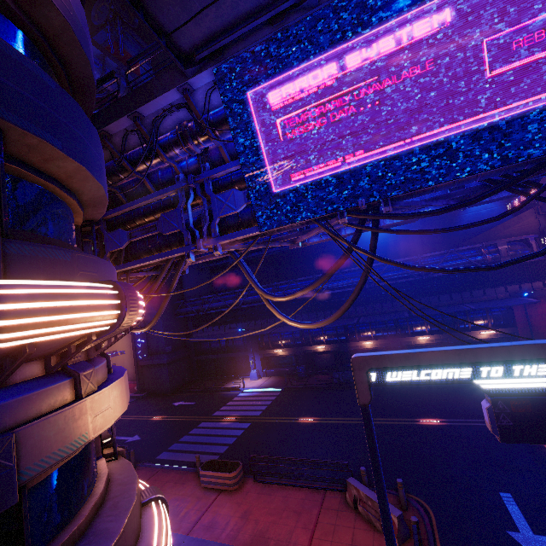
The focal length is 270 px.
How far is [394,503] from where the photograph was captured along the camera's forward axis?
1086 centimetres

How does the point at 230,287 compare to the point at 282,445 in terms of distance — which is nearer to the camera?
the point at 282,445

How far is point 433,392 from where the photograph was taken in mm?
21000

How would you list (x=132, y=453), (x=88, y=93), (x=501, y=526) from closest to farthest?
(x=88, y=93) < (x=501, y=526) < (x=132, y=453)

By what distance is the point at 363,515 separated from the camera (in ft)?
34.2

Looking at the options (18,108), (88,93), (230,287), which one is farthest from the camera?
(230,287)

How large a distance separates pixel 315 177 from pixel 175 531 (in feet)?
48.4

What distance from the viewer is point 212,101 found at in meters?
8.61

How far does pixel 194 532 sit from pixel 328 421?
35.2ft

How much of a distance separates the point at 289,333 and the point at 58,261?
2892cm

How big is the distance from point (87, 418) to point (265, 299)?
5510 mm

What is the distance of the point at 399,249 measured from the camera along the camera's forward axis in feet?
146

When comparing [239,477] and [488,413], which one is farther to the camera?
[239,477]

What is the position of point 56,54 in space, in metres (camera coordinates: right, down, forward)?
(-4.60, -4.66, 5.81)

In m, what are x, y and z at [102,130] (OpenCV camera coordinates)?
(-5.56, -4.67, 8.91)

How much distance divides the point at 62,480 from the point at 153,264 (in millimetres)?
7475

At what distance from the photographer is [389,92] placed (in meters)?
6.02

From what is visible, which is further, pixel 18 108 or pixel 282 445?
pixel 282 445

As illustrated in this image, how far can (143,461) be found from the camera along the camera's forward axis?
58.4 feet

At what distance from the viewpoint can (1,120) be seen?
12.3 ft

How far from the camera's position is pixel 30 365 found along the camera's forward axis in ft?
12.5

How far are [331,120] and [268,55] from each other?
2.19m

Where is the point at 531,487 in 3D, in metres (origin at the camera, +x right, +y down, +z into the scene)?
(10.23, 8.48, 10.79)
